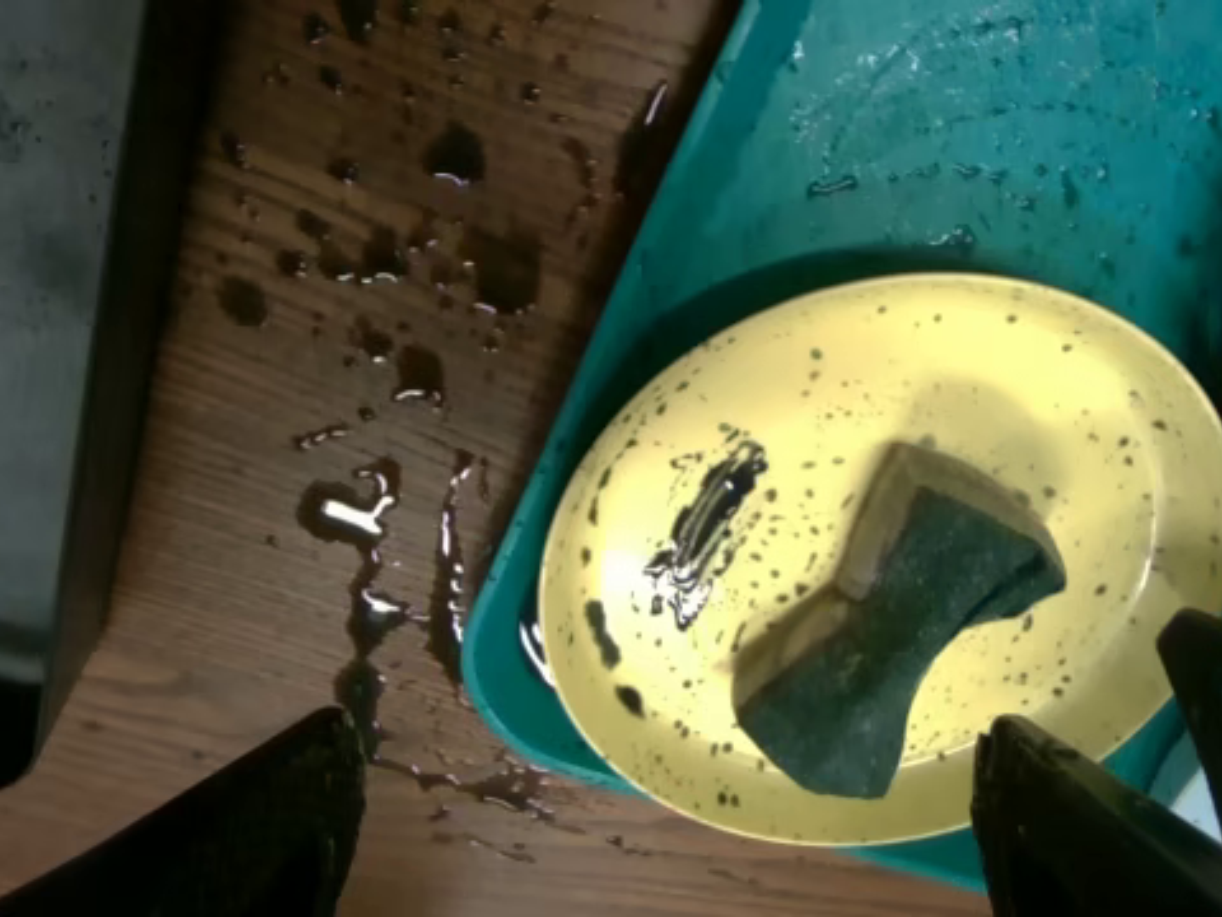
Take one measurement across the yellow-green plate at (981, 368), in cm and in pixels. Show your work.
Physical span ≈ 18.2 cm
Edges: (574, 716), (1202, 396)
Span in pixels = √((1202 - 574)² + (716 - 396)²) = 705 px
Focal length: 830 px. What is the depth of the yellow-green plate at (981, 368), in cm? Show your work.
Depth = focal length × physical span / span in pixels = 830 × 18.2 / 705 = 21.4 cm
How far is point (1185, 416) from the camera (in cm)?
20.1
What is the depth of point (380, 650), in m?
0.248
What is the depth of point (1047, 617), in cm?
24.4
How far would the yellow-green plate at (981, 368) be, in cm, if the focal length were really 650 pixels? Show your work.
Depth = focal length × physical span / span in pixels = 650 × 18.2 / 705 = 16.8 cm
